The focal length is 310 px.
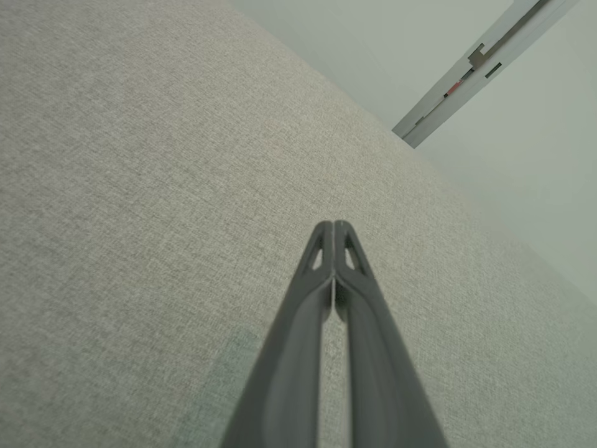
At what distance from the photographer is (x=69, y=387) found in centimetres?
11.8

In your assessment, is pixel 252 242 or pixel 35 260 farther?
pixel 252 242

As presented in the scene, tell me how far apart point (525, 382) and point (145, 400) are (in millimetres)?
284

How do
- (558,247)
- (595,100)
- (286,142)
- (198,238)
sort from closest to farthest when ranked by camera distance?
1. (198,238)
2. (286,142)
3. (595,100)
4. (558,247)

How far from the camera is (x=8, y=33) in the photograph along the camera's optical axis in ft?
0.570

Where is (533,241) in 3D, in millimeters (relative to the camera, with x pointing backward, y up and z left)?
(-782, -51, -661)

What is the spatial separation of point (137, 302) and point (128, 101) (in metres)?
0.125

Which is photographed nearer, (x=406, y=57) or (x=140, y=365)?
(x=140, y=365)

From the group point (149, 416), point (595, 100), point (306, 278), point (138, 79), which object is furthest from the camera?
point (595, 100)

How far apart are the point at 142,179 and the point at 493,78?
2.210 ft

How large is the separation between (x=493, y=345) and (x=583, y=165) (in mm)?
656

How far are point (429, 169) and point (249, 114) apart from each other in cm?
25.8

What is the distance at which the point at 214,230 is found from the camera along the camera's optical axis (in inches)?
6.84

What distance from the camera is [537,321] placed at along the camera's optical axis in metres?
0.301

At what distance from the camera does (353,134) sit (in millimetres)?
315

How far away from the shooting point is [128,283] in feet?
0.465

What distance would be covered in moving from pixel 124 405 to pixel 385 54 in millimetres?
665

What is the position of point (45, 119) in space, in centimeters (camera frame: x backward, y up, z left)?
(-15.9, 5.4, 12.9)

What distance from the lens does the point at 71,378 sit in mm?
119

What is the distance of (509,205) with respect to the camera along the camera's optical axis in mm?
732

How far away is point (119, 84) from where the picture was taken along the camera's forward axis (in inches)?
7.61

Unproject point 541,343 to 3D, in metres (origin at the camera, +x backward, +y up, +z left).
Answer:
(-0.281, -0.121, -0.245)

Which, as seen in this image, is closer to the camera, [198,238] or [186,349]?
[186,349]
